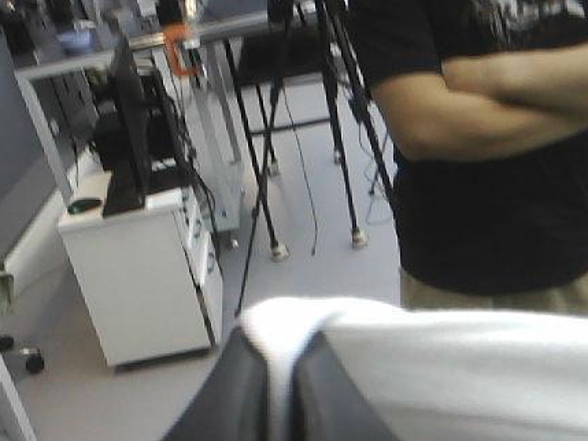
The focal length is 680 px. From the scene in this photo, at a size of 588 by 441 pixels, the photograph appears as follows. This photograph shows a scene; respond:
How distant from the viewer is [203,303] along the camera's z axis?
2379 mm

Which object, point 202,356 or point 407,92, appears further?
point 202,356

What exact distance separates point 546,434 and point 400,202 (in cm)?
89.4

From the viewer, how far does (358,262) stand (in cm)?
273.7

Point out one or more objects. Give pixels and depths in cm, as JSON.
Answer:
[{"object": "T-shirt", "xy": [529, 421], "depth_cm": 12.9}]

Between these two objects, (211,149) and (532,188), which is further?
(211,149)

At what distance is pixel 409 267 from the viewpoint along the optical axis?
3.473 feet

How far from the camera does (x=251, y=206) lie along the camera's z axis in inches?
131.38

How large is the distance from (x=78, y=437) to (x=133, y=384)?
26.0cm

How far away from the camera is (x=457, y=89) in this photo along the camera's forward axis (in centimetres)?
79.8

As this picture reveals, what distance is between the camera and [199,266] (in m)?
2.379

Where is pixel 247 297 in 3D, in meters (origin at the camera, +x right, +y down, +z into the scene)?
(-0.183, 0.304, 2.668)

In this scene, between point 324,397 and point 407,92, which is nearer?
point 324,397

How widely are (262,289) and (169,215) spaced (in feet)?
2.203

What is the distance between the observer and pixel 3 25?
2.532 meters

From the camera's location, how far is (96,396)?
2382 millimetres

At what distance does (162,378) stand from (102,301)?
0.346 m

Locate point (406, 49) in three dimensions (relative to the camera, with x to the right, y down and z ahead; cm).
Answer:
(13.2, -20.2, 79.6)
